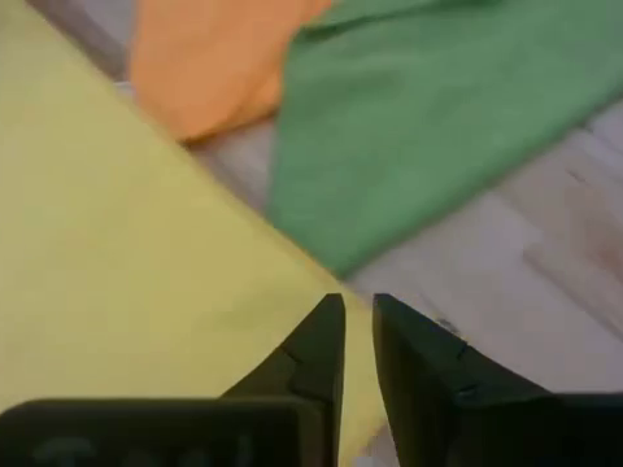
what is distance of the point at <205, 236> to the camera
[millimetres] 199 millimetres.
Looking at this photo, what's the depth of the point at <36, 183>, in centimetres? 21.5 centimetres.
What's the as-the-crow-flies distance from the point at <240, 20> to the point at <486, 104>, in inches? 6.6 inches.
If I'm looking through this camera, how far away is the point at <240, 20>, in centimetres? 28.3 centimetres.
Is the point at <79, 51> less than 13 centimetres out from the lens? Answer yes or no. No.
